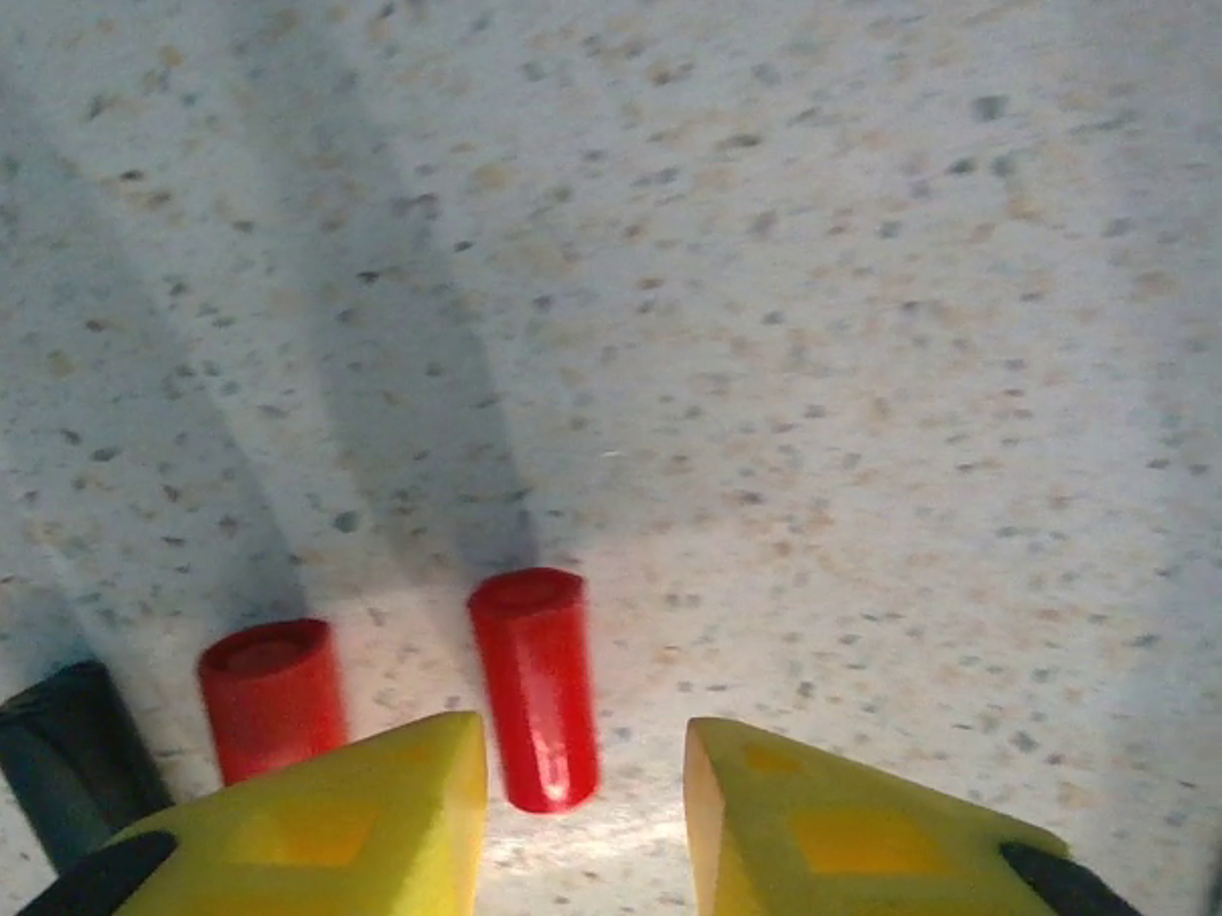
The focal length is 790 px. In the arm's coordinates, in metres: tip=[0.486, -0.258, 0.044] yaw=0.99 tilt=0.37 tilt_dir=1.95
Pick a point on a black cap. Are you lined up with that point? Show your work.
Black cap: pixel (55, 762)
Where the gripper would land: (561, 703)
Error right in the image ≈ -0.064 m
Error up in the image ≈ -0.003 m
Image right, in the arm's axes = (cos(yaw), sin(yaw)) = (cos(0.99), sin(0.99)) = (0.549, 0.836)
Image up, in the arm's axes = (-sin(yaw), cos(yaw)) = (-0.836, 0.549)
Move = error right × image right + error up × image up = -0.064 × (0.549, 0.836) + (-0.003) × (-0.836, 0.549) = (-0.033, -0.055) m
Goal = tip + move = (0.486, -0.258) + (-0.033, -0.055) = (0.453, -0.313) m
Length of the move = √((-0.033)² + (-0.055)²) = 0.064 m
Lined up (within 0.02 m)? 0.064 ≥ 0.02, so no
